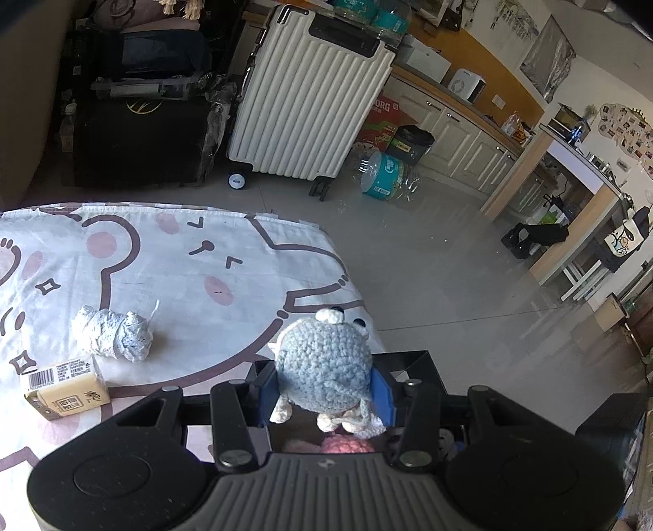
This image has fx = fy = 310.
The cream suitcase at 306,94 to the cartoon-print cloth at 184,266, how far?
The distance separating the cream suitcase at 306,94 and the cartoon-print cloth at 184,266 is roughly 58.8 cm.

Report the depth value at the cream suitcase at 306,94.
The estimated depth of the cream suitcase at 306,94 from the camera is 65.8 cm.

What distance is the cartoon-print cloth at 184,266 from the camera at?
Seen from the camera, the cartoon-print cloth at 184,266 lies at a depth of 35.2 cm.

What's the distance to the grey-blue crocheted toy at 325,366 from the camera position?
The depth of the grey-blue crocheted toy at 325,366 is 13.2 cm.

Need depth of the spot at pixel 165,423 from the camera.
Judging by eye, the spot at pixel 165,423 is 7.0 cm from the camera.

